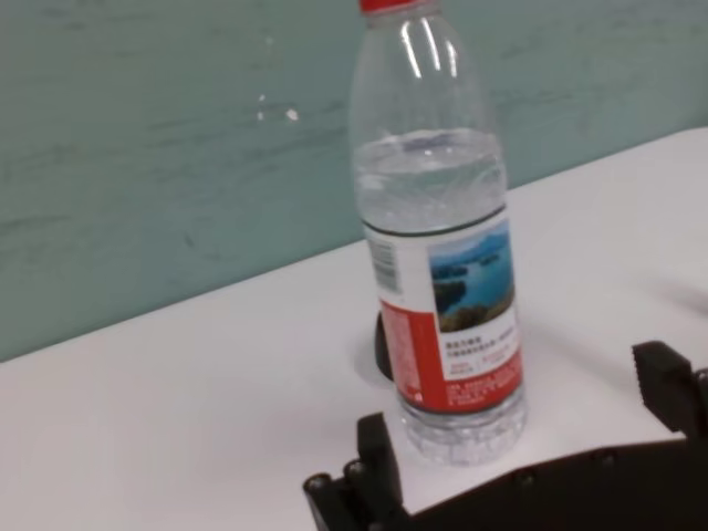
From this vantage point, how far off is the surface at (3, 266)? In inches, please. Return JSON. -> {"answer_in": 19.1}
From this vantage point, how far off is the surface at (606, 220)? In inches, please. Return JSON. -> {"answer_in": 21.7}
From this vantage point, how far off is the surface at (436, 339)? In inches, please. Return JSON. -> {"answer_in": 11.1}
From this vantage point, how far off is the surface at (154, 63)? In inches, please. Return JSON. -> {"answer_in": 19.0}
